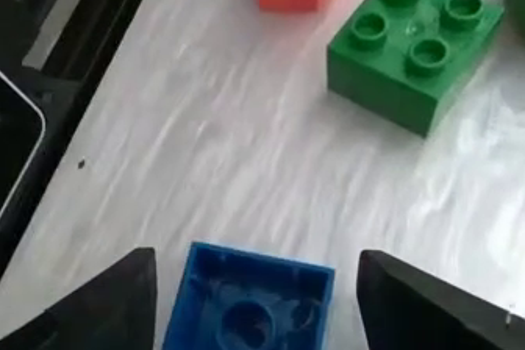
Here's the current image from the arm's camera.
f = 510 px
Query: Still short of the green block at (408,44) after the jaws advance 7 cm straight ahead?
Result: no
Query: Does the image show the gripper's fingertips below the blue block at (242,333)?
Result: no
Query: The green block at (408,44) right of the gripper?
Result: yes
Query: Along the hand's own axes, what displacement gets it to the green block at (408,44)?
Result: 3.9 cm to the right, 4.4 cm up, 3.6 cm forward
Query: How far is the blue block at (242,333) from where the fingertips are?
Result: 1.3 cm
